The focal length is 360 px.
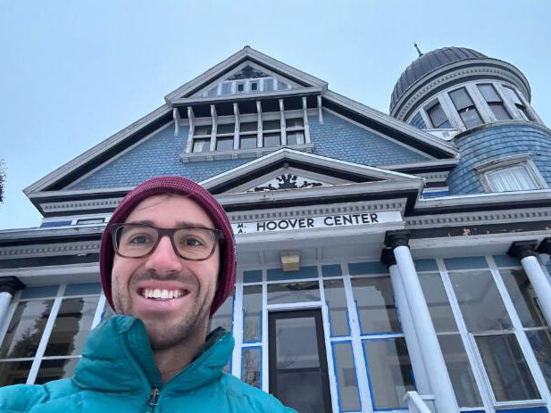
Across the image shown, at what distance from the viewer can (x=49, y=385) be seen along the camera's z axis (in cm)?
153

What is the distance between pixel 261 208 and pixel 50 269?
194 inches

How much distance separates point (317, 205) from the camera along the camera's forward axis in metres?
7.29

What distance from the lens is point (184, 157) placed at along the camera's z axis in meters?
11.1

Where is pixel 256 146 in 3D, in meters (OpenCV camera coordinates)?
(-0.60, -1.93, 11.54)

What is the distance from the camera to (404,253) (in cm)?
683

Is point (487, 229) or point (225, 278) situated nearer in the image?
point (225, 278)

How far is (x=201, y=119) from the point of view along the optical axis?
12456 mm

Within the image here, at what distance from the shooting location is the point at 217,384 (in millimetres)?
1650

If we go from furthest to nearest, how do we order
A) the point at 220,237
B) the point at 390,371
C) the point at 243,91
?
1. the point at 243,91
2. the point at 390,371
3. the point at 220,237

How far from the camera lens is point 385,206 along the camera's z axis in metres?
7.23

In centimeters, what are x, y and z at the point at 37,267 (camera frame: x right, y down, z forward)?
(-530, 135, 803)

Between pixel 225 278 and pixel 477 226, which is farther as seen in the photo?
pixel 477 226

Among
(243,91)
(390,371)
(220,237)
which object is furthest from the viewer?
(243,91)

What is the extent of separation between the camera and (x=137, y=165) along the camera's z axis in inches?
447

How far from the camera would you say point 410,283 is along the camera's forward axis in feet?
21.2

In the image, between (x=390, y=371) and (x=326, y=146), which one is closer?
(x=390, y=371)

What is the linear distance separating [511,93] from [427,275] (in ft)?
32.5

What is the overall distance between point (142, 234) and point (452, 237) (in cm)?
725

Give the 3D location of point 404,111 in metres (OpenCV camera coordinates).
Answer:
(5.49, -4.01, 15.14)

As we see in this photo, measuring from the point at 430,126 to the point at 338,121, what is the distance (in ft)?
13.9

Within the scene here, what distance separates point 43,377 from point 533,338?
982cm

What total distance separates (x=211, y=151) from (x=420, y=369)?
26.8 ft
